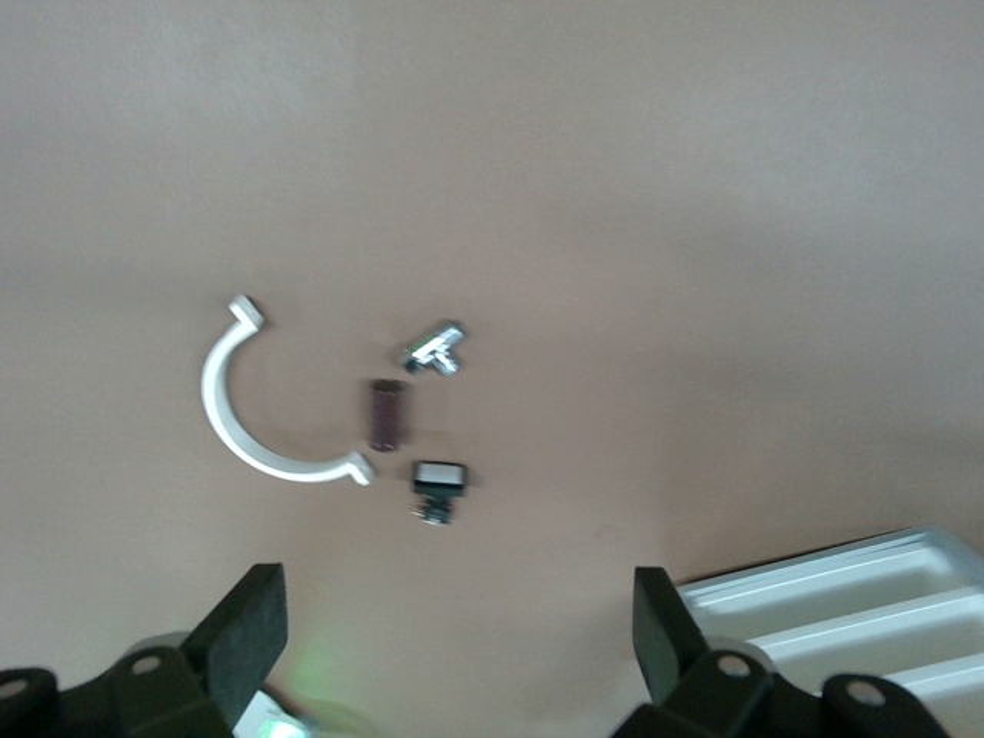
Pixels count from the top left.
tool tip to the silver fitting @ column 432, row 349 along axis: 36.1 centimetres
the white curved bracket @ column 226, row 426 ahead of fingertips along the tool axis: 37.3 centimetres
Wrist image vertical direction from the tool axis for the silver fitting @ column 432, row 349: Up
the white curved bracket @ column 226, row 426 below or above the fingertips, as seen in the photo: Above
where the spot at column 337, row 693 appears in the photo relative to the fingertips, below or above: Below
